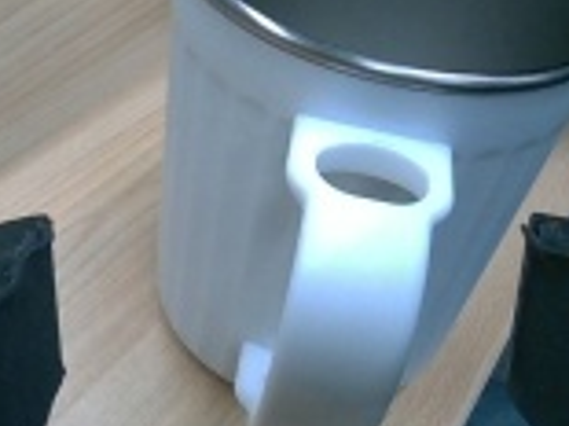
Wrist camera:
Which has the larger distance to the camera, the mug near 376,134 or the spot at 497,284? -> the spot at 497,284
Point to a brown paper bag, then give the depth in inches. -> not in this picture
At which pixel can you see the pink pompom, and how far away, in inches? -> not in view
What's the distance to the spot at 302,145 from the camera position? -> approx. 5.6 in
